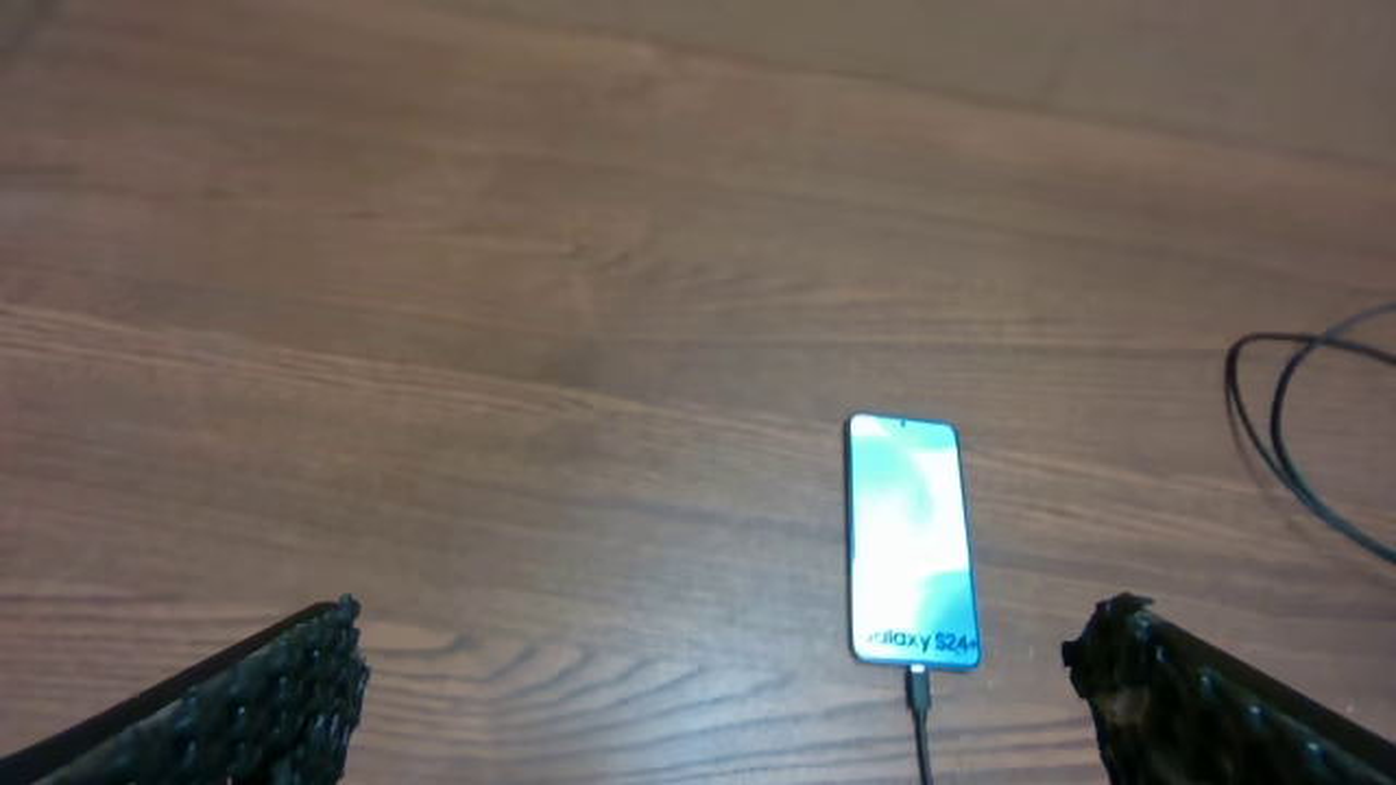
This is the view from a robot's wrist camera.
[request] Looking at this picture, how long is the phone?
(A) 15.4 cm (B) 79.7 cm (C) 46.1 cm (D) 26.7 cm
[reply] (A)
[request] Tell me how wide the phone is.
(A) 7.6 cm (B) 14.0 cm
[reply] (A)
